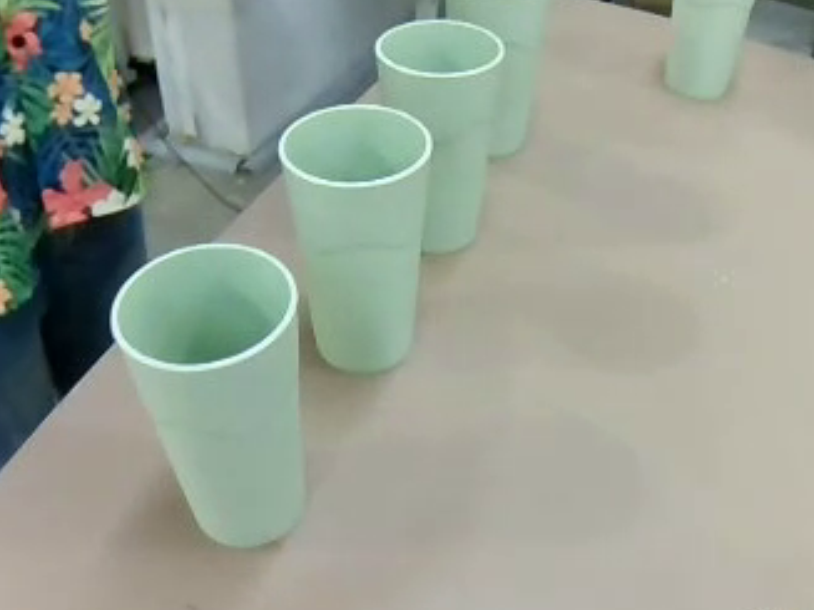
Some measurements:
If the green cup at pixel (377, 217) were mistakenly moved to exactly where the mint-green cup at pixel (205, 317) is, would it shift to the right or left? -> Left.
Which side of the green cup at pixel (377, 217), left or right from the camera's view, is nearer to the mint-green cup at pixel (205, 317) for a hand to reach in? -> Left.
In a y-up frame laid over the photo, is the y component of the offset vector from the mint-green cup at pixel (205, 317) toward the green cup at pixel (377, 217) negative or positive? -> Positive.
